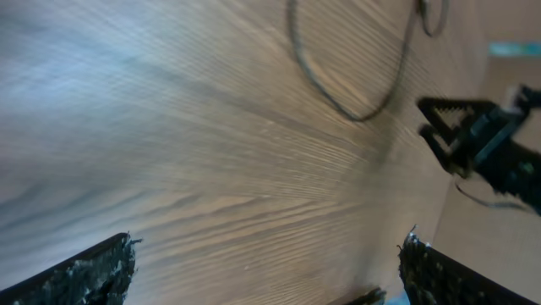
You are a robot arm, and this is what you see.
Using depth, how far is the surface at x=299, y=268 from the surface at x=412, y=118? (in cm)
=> 37.4cm.
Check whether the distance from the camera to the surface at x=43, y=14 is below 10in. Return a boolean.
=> True
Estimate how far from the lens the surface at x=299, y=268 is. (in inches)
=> 15.2in.
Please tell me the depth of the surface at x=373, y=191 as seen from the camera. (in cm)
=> 49.5cm.
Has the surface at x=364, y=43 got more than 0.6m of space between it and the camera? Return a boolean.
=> False
